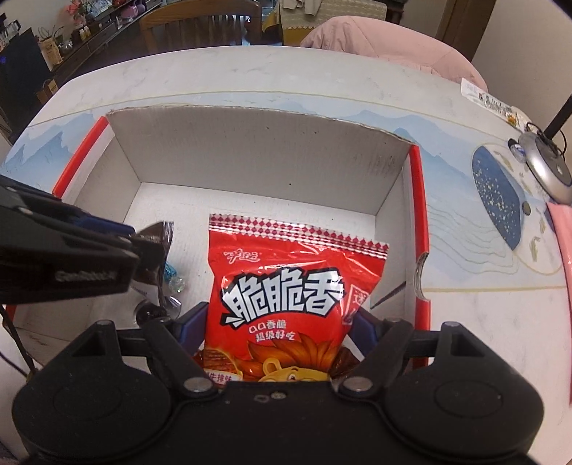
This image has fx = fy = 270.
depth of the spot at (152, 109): 19.5 cm
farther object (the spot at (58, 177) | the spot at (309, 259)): the spot at (58, 177)
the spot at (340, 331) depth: 11.2 cm
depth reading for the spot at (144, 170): 26.5 cm
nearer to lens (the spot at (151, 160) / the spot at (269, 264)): the spot at (269, 264)
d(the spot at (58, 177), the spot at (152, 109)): 25.5 cm
